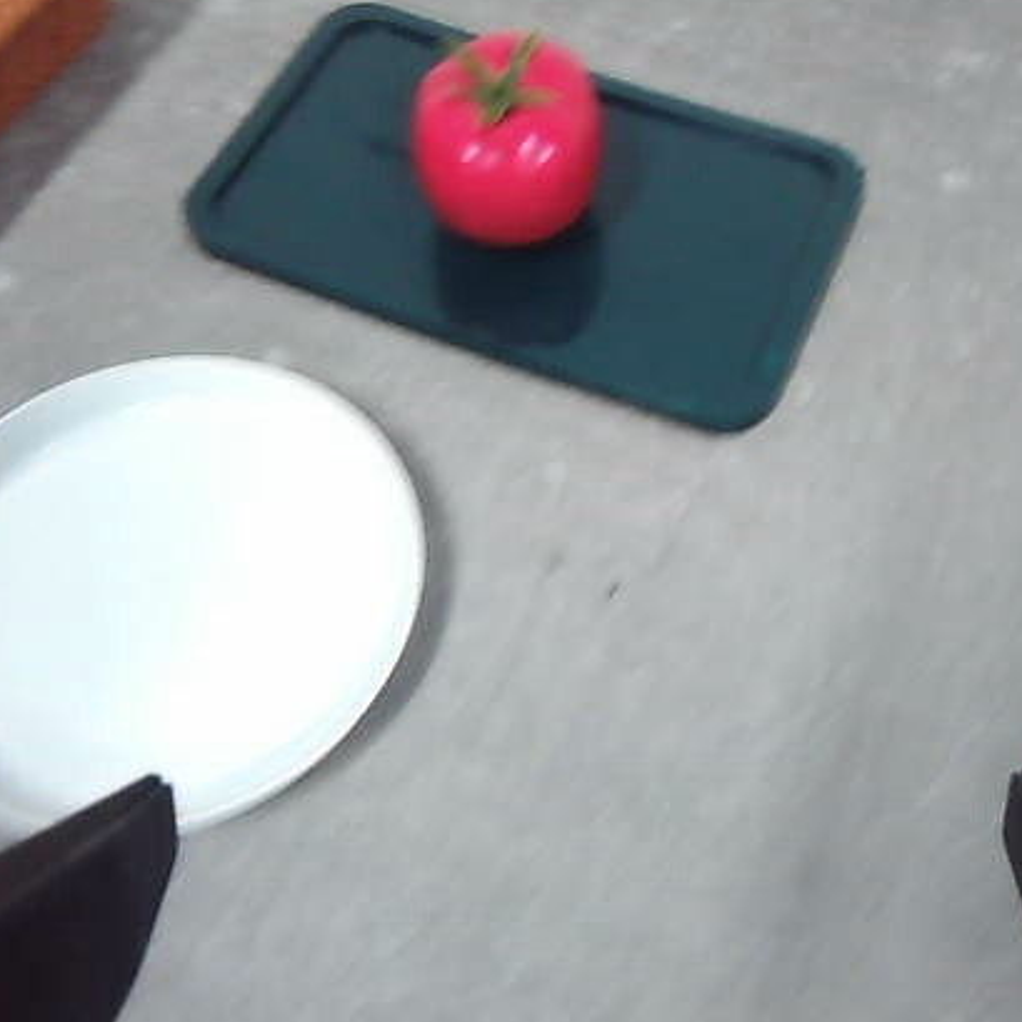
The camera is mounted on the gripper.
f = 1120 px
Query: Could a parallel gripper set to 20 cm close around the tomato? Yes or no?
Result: Yes.
